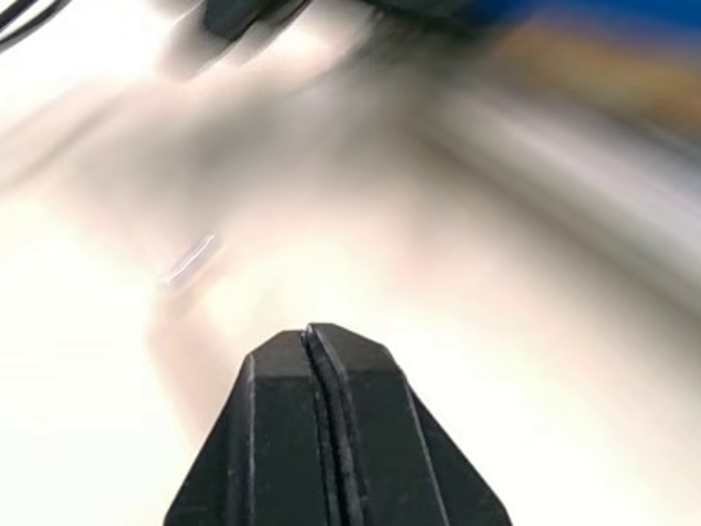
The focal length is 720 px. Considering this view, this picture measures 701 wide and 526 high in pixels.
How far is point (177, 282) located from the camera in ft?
0.809

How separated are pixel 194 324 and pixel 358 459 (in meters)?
0.173

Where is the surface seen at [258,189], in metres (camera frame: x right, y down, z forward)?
(-0.037, -0.029, 0.283)

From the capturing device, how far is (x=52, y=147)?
32.9 centimetres

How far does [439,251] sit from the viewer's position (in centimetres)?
24.3

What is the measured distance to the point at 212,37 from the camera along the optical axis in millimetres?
236

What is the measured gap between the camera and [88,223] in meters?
0.283

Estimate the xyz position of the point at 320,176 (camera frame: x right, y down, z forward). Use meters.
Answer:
(-0.013, -0.034, 0.282)

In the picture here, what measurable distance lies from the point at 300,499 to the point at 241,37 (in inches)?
8.05

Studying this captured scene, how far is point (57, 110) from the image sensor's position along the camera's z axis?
0.351 meters

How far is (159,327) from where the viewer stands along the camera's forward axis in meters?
0.231

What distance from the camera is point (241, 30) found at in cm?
23.6

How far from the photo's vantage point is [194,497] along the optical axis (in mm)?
63

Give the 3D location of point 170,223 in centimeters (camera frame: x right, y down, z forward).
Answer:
(-7.0, -1.5, 27.4)
